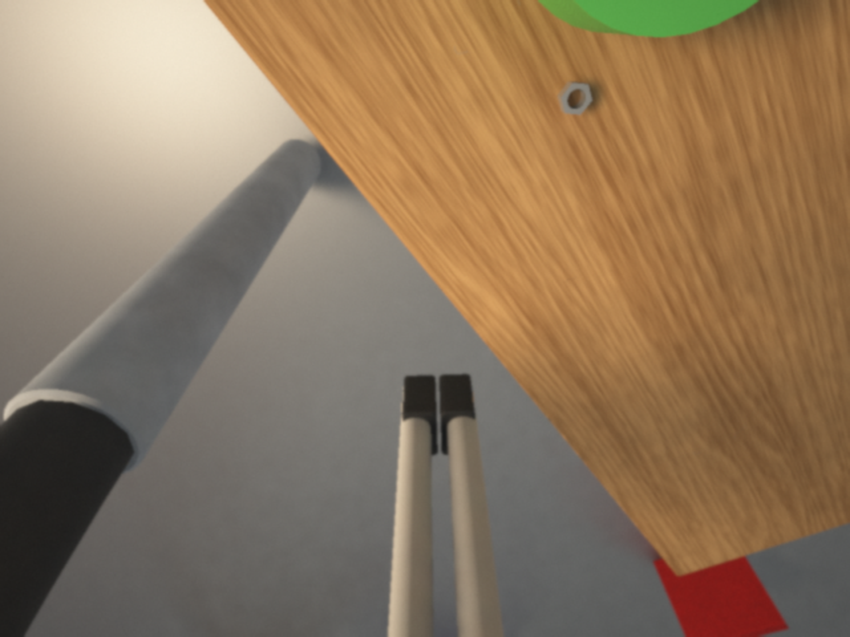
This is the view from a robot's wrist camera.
Check which is nearer my gripper tips — point (652, 256) or point (375, 72).
Pretty sure it's point (375, 72).
Where does point (642, 231) sit laterally compared with the fingertips?
My estimate is 0.119 m right.
The nut: how far in front of the fingers, along the direction the hand points?
0.138 m from the fingertips.
